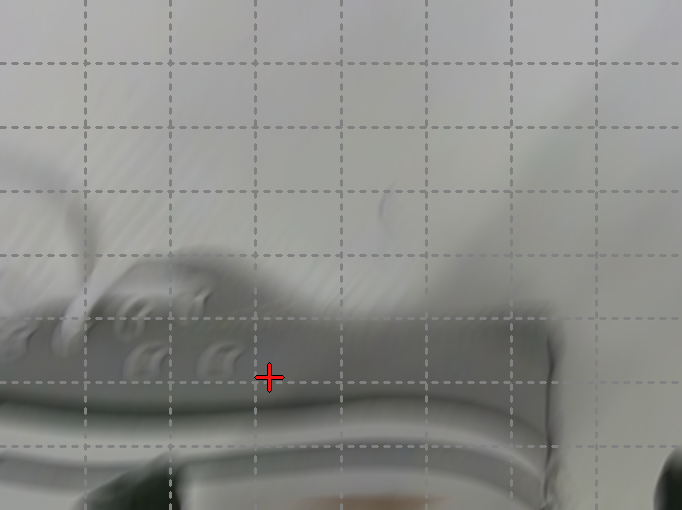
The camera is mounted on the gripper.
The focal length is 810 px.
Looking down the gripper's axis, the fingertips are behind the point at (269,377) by 0.036 m.
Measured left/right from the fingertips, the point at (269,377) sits 0.033 m to the left.
